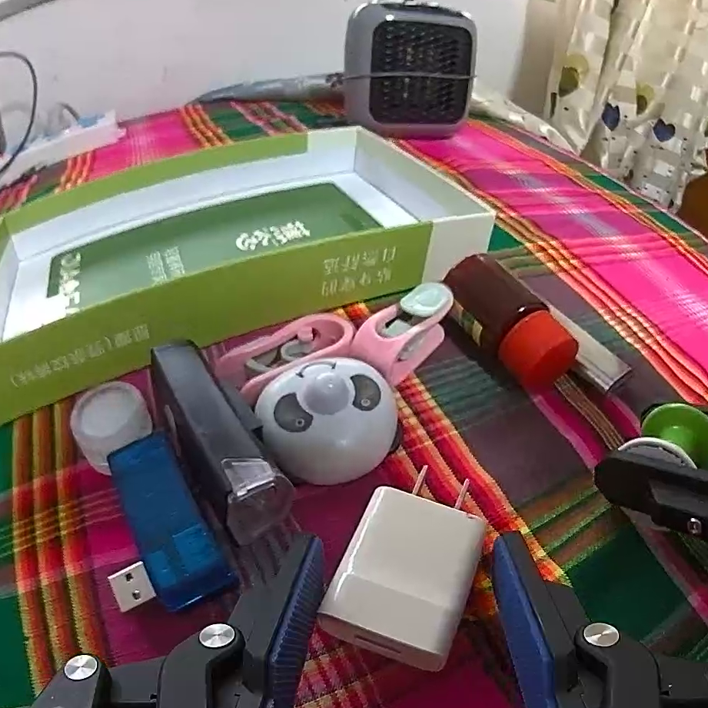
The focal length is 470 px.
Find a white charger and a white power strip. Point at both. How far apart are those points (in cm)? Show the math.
White charger: at (397, 598), depth ~ 10.5 cm
White power strip: at (98, 130), depth ~ 33.3 cm
Difference across the image ~ 45.4 cm
Depth difference = 33.3 - 10.5 = 22.8 cm
Total distance = sqrt(difference across the image**2 + depth difference**2) = sqrt(45.4**2 + 22.8**2) = 50.8 cm
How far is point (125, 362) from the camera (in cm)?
15.7
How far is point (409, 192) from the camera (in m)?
0.257
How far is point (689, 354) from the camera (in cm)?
21.5
